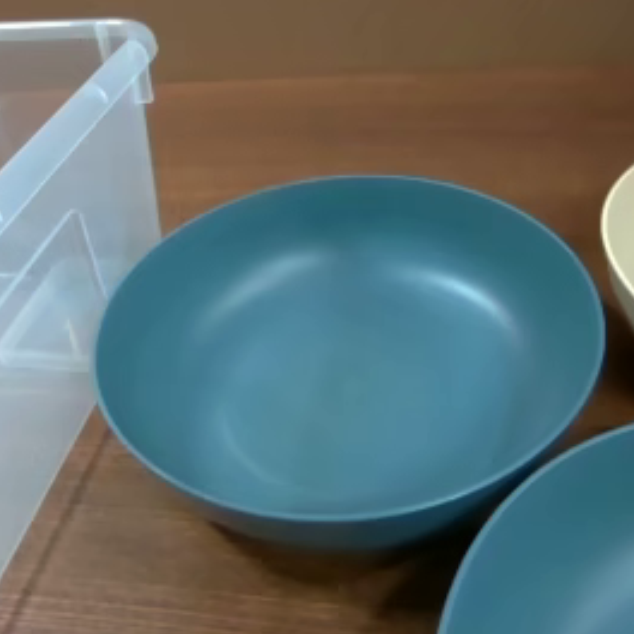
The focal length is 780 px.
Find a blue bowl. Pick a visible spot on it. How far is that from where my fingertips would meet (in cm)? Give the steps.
Where the fingertips would meet: at (330, 544), depth ≈ 9.5 cm
Blue bowl: at (351, 332), depth ≈ 36.9 cm
Ahead = object depth - fingertip depth = 36.9 - 9.5 = 27.4 cm
Right of the fingertips ≈ 1.0 cm
Down from the fingertips ≈ 0.0 cm
Total distance = √(ahead² + right² + down²) = √(27.4² + 1.0² + 0.0²) = 27.4 cm
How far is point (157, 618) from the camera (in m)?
0.264
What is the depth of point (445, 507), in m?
0.236
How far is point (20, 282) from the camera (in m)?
0.265
